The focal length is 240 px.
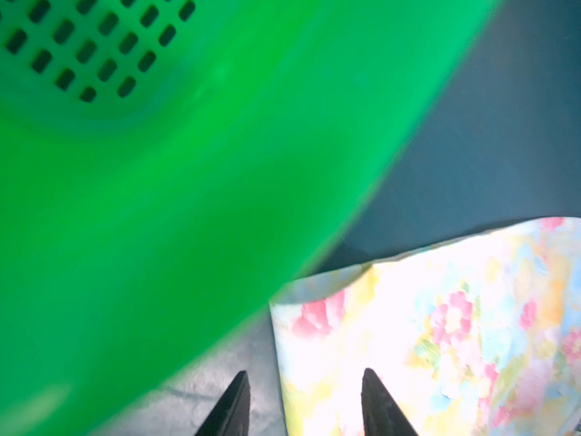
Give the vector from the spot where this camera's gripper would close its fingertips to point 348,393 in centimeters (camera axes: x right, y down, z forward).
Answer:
(3.2, 4.9, 5.8)

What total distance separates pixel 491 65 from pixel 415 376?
0.701 ft

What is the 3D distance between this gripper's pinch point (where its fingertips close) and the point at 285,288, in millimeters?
47

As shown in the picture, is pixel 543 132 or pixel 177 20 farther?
pixel 543 132

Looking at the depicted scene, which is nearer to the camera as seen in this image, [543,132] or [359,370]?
[359,370]

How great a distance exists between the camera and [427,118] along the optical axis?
152mm

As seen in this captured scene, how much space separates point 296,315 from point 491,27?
214 mm

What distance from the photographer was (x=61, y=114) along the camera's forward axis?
95 millimetres

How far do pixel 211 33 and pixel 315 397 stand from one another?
179mm

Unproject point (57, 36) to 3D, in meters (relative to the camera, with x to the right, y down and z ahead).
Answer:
(-0.079, -0.058, 0.093)

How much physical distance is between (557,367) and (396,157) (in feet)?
1.104

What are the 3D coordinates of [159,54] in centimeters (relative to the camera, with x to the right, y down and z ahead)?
(-5.0, -5.9, 10.2)

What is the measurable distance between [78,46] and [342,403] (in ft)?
0.672

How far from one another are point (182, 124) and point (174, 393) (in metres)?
0.119

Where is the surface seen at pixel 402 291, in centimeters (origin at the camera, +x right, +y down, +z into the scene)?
(7.7, 4.7, 15.8)

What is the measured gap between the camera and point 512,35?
0.168m

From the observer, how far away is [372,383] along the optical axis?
0.077 metres

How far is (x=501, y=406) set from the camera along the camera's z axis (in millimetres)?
219

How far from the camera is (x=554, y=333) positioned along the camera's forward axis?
0.243 metres

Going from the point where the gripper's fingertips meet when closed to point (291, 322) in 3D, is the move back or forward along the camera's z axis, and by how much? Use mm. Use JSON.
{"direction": "forward", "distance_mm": 36}

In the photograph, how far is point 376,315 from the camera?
15.1 centimetres

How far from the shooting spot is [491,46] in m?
0.162

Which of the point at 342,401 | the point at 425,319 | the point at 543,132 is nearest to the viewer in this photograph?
the point at 342,401

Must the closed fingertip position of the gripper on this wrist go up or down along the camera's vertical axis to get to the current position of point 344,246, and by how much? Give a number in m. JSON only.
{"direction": "up", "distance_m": 0.040}

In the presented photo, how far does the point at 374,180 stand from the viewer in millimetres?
144

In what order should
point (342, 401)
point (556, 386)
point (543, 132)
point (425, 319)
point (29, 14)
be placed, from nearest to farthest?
1. point (29, 14)
2. point (342, 401)
3. point (425, 319)
4. point (543, 132)
5. point (556, 386)

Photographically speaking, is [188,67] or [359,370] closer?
[188,67]
